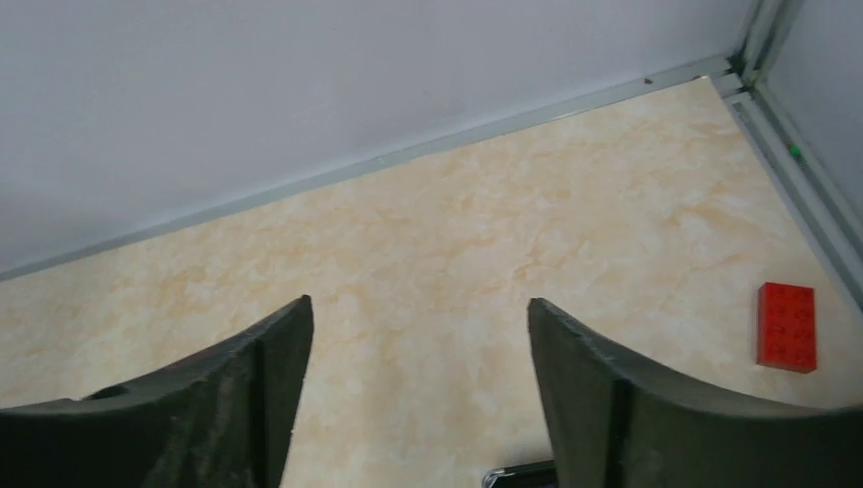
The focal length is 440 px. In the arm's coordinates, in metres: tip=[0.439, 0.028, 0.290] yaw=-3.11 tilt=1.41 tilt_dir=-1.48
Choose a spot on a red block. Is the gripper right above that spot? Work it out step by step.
Red block: pixel (786, 300)
Where the gripper would land: (523, 426)
Error right in the picture ≈ 0.216 m
Error up in the picture ≈ 0.079 m
Picture right, in the arm's axes = (cos(yaw), sin(yaw)) = (cos(-3.11), sin(-3.11)) = (-1.000, -0.032)
Picture up, in the arm's axes = (-sin(yaw), cos(yaw)) = (0.032, -1.000)
Move = error right · picture right + error up · picture up = 0.216 · (-1.000, -0.032) + 0.079 · (0.032, -1.000) = (-0.213, -0.086) m
New position = tip + move = (0.439, 0.028) + (-0.213, -0.086) = (0.226, -0.058) m
Length of the move = √((-0.213)² + (-0.086)²) = 0.230 m
Lined up (within 0.02 m)? 0.230 ≥ 0.02, so no
